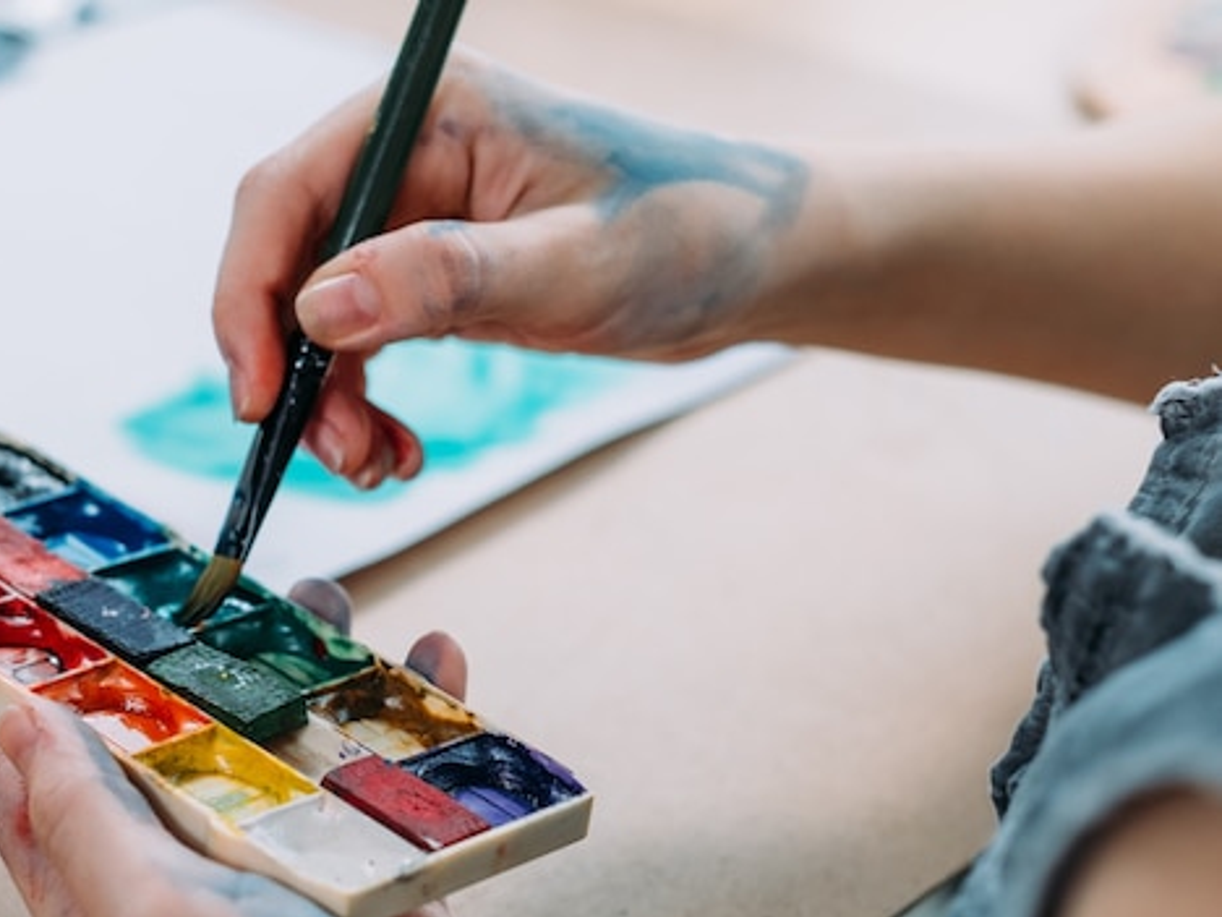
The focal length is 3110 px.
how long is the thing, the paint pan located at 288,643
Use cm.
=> 3.2 cm
